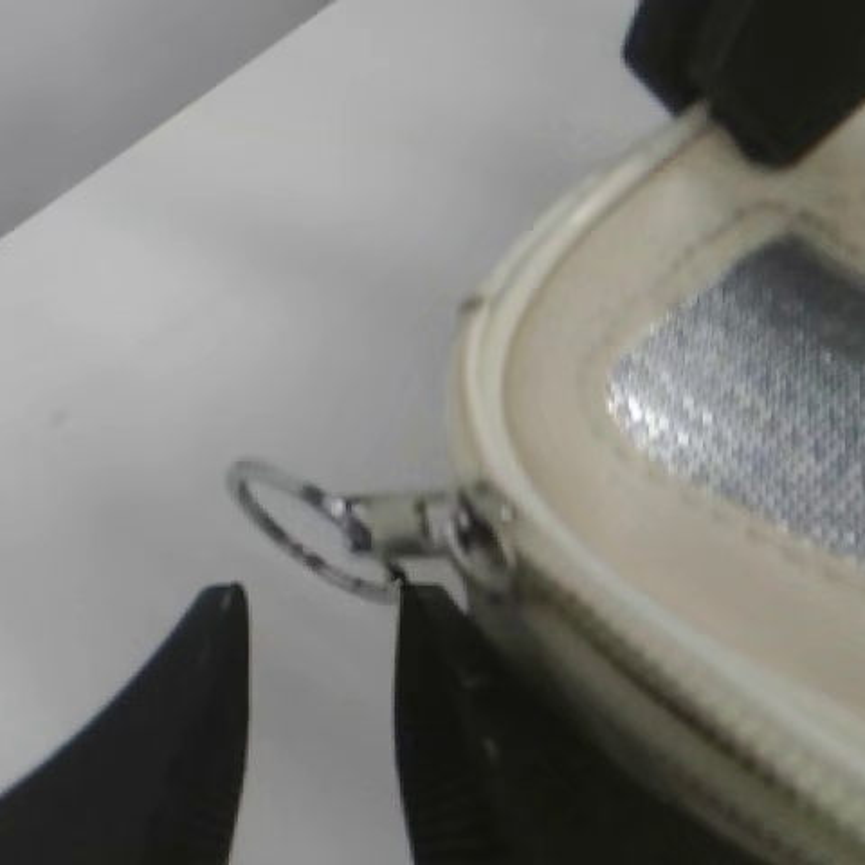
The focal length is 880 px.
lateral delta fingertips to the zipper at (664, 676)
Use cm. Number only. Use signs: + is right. 3.1
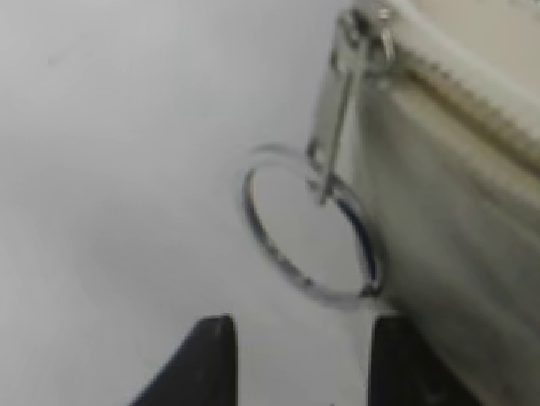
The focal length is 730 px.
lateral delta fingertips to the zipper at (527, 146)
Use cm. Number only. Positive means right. 2.4
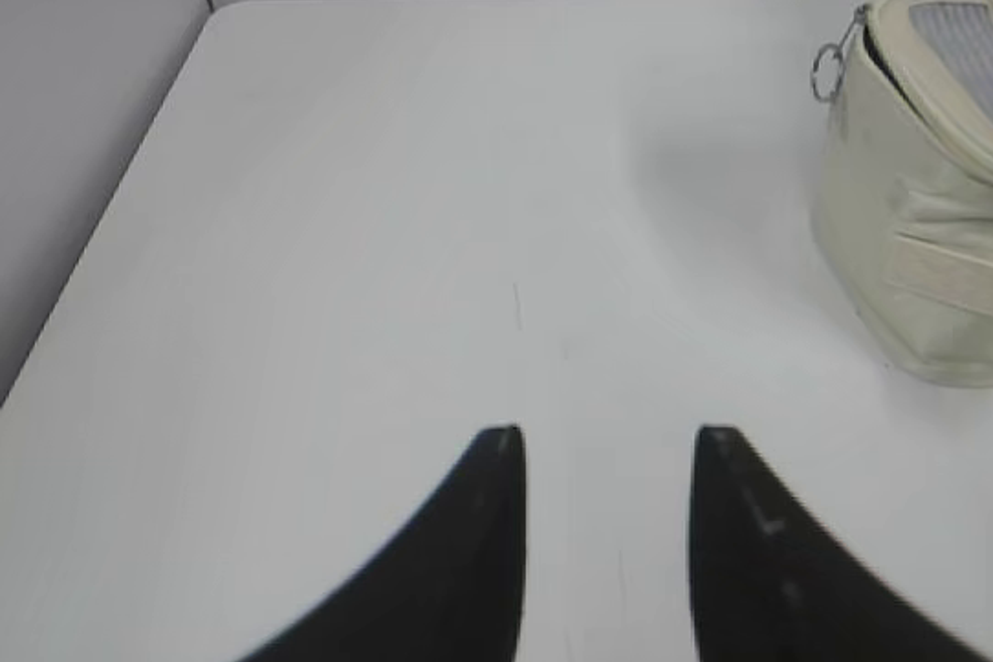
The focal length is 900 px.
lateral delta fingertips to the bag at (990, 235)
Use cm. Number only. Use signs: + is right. 17.0
